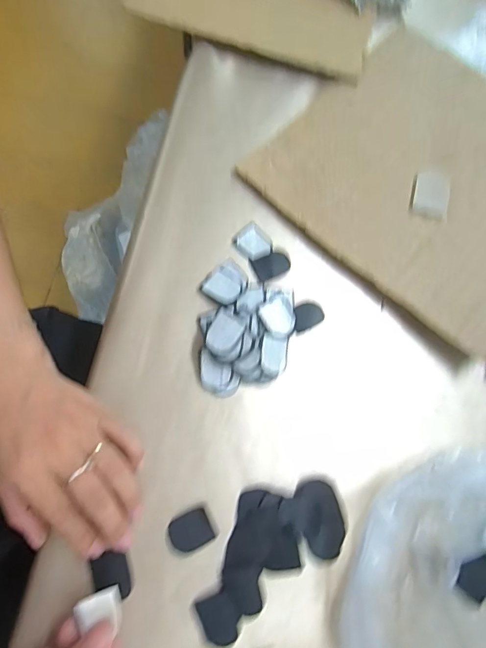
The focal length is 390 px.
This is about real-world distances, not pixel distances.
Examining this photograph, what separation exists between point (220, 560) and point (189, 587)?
28 millimetres

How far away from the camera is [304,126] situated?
1.293 ft

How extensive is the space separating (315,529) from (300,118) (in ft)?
1.251

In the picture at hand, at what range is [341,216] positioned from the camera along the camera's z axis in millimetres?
367

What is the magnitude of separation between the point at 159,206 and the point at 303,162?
0.148 meters

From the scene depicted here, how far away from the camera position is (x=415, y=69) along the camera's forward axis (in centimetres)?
41.7

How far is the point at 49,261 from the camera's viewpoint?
1123 mm

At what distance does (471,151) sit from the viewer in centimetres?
38.6

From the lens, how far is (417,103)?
405 millimetres

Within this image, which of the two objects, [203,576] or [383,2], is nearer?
[203,576]

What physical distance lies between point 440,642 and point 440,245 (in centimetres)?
31.2

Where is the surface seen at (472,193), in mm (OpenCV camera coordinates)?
(221, -125, 371)

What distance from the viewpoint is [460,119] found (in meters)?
0.400

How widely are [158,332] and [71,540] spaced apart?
16.0 cm

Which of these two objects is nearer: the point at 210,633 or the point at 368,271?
the point at 210,633

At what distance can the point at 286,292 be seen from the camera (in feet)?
1.097

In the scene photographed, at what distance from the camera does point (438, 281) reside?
347 millimetres

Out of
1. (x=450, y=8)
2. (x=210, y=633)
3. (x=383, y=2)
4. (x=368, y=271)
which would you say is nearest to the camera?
(x=210, y=633)

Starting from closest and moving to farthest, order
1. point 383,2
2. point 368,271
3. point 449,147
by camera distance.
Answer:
point 368,271, point 449,147, point 383,2

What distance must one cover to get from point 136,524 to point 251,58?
0.453 metres

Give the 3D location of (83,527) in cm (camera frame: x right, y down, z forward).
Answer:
(-10.7, 13.6, 25.7)

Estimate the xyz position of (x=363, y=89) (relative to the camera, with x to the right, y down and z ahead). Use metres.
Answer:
(0.128, -0.248, 0.408)

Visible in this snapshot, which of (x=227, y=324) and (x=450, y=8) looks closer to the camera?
(x=227, y=324)
